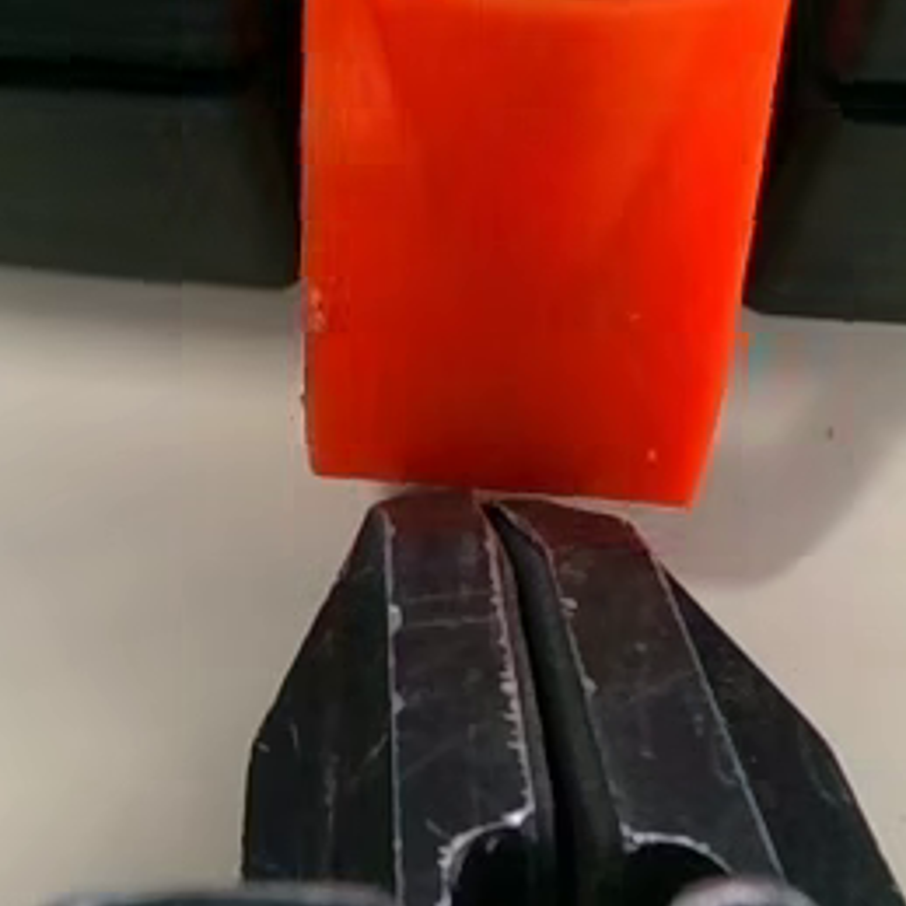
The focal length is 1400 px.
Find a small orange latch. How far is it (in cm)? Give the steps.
Position in the image: (519, 222)
Edges: (301, 168), (755, 195)
Size in pixels = √((755 - 301)² + (195 - 168)²) = 455 px
Actual size ≈ 2.6 cm
Distance = focal length · actual size / size in pixels = 1400 · 2.6 / 455 = 8.0 cm
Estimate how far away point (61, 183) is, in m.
0.099
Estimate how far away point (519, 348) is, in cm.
8.4
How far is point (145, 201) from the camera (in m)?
0.100
